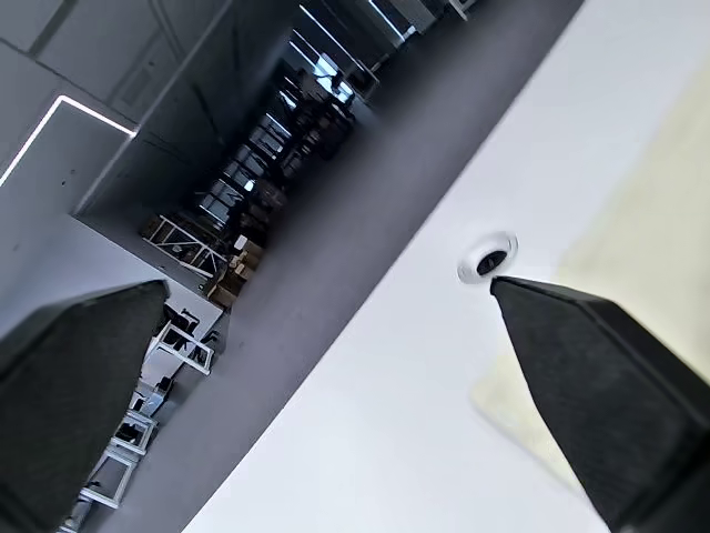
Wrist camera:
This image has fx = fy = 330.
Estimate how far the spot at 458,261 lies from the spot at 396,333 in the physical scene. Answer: Best guess: 11.1 centimeters.
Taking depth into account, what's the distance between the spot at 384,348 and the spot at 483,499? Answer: They're about 19.7 centimeters apart.
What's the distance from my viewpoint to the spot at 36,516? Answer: Roughly 5.3 centimeters from the viewpoint.
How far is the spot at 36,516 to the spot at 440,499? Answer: Just about 24.4 centimeters.
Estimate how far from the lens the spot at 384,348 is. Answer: About 39.6 centimeters from the camera.
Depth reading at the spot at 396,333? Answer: It's about 39.5 centimeters away.
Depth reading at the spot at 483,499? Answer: The spot at 483,499 sits about 21.4 centimeters away.
